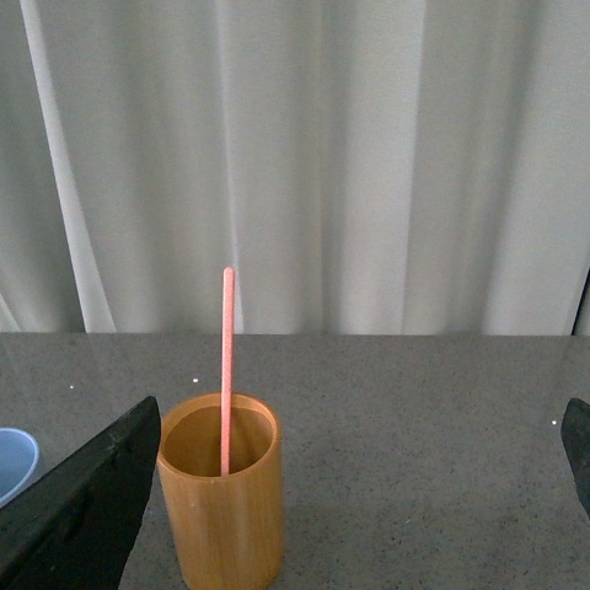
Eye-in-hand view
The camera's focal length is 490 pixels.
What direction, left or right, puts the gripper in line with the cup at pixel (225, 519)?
left
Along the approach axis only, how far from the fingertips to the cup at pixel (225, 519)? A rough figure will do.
12 cm
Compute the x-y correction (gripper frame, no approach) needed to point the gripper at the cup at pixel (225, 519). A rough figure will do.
left by 6 cm, down by 20 cm
